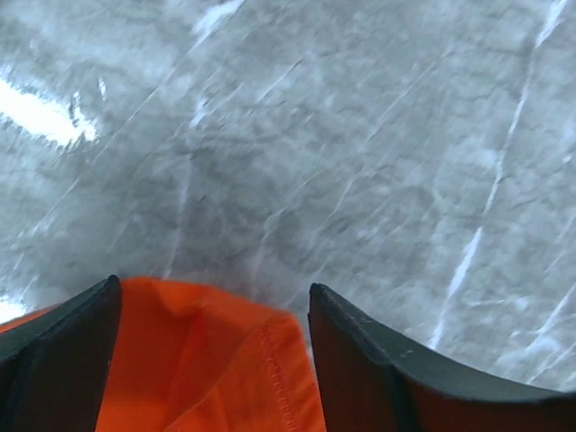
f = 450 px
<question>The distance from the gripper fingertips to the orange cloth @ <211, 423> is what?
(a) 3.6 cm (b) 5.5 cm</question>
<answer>(b) 5.5 cm</answer>
